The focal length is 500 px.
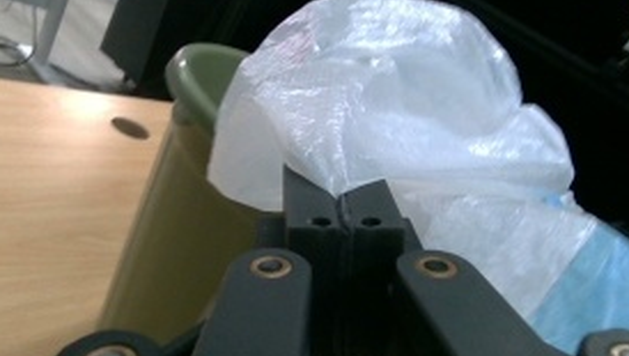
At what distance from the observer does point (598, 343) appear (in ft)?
0.198

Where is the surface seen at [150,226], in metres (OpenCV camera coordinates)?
(-0.084, 0.025, 0.252)

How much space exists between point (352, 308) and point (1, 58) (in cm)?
227.2

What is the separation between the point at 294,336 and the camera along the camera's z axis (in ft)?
0.196

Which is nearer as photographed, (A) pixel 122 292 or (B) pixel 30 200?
(A) pixel 122 292

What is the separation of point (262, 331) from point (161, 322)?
8.18 inches

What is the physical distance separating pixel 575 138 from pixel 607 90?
4.87 inches

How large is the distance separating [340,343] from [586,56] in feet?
4.266

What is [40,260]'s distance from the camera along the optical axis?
355 millimetres

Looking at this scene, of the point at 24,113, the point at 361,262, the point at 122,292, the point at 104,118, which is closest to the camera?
the point at 361,262

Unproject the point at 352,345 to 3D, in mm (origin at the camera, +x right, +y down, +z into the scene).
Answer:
(7, 31, 91)

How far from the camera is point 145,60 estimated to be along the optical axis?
1.924 m

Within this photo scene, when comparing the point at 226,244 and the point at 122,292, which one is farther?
the point at 122,292

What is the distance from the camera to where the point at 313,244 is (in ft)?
0.283

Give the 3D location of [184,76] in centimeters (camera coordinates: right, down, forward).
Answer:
(-6.1, -4.7, 23.3)

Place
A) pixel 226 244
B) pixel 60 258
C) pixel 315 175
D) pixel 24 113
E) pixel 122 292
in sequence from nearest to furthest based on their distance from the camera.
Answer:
pixel 315 175 → pixel 226 244 → pixel 122 292 → pixel 60 258 → pixel 24 113

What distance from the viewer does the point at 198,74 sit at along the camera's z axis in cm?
26.3

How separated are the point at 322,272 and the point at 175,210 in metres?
0.161

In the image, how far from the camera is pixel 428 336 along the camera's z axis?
2.55 inches

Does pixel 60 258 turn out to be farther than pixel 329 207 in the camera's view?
Yes

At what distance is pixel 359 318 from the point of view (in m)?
0.090

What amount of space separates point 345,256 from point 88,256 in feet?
1.167

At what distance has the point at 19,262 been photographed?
0.343 metres
